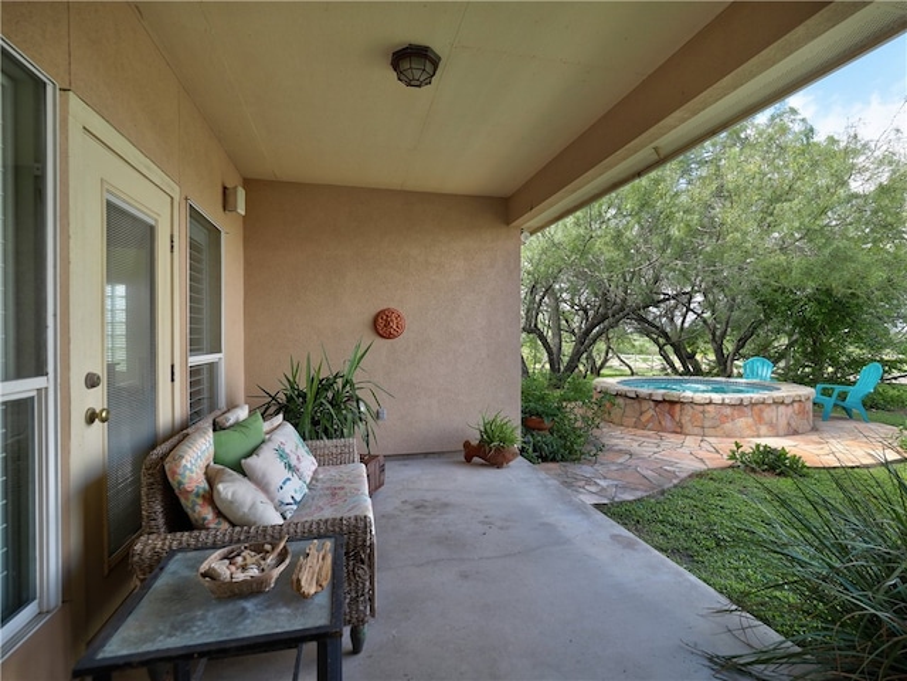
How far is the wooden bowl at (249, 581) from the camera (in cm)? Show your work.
Edges: (198, 568), (290, 561)
Actual span ≈ 26.3 cm
Span in the image = √((290 - 198)² + (568 - 561)²) = 92 px
Focal length ≈ 440 px
Distance = focal length · actual span / span in the image = 440 · 26.3 / 92 = 125.8 cm
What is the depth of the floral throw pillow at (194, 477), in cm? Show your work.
Edges: (193, 430), (211, 529)
Actual span ≈ 39.3 cm
Span in the image = √((211 - 193)² + (529 - 430)²) = 101 px
Distance = focal length · actual span / span in the image = 440 · 39.3 / 101 = 171.2 cm
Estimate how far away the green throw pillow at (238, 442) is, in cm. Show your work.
Edges: (257, 410), (214, 463)
Actual span ≈ 33.3 cm
Span in the image = √((257 - 214)² + (463 - 410)²) = 68 px
Distance = focal length · actual span / span in the image = 440 · 33.3 / 68 = 215.5 cm
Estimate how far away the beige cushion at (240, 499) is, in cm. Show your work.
Edges: (210, 463), (273, 526)
Actual span ≈ 35.0 cm
Span in the image = √((273 - 210)² + (526 - 463)²) = 89 px
Distance = focal length · actual span / span in the image = 440 · 35.0 / 89 = 173.0 cm
